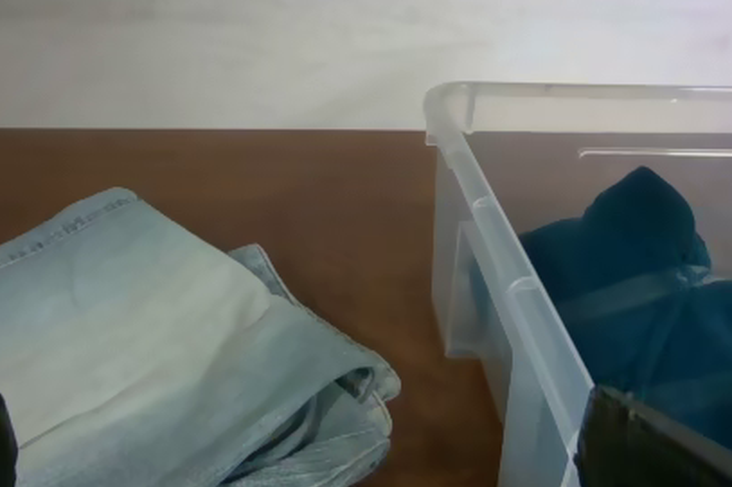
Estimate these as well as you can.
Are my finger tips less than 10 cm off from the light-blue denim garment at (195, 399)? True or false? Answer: False
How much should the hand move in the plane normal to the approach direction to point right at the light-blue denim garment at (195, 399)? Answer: 4.8 cm left, then 12.0 cm down
